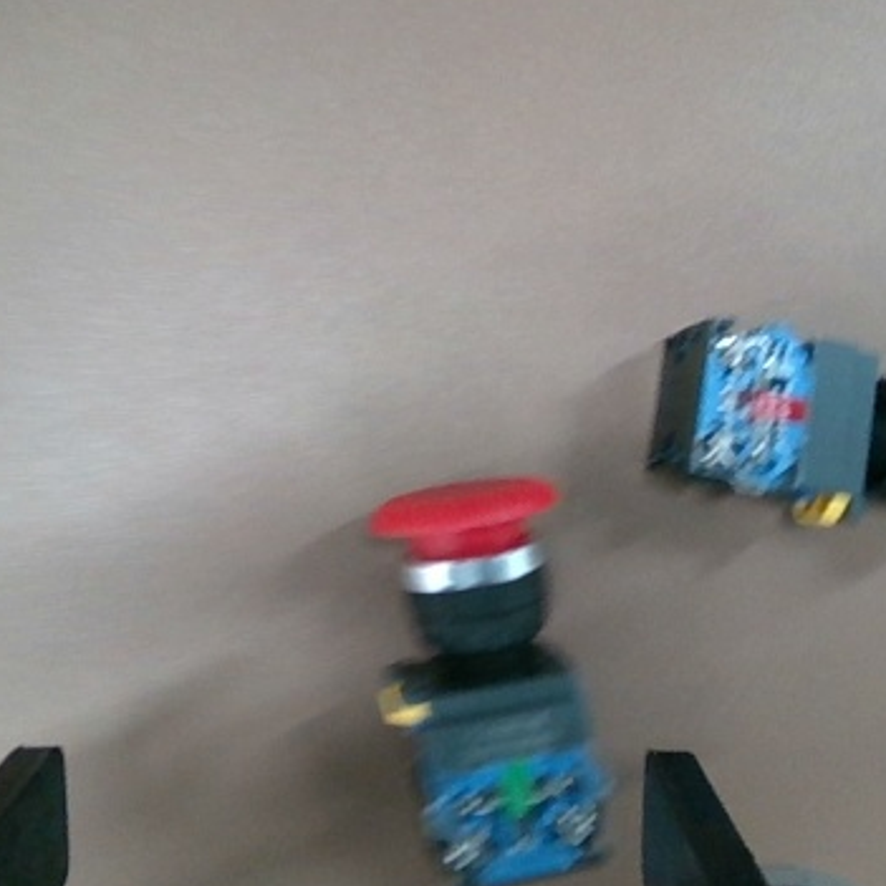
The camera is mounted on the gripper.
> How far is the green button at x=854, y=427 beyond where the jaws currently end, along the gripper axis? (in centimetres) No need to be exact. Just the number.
6
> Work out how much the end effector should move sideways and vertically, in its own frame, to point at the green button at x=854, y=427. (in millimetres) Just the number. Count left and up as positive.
[-107, 52]
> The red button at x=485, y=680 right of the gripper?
Yes
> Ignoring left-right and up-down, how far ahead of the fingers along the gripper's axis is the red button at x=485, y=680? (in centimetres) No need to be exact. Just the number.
4
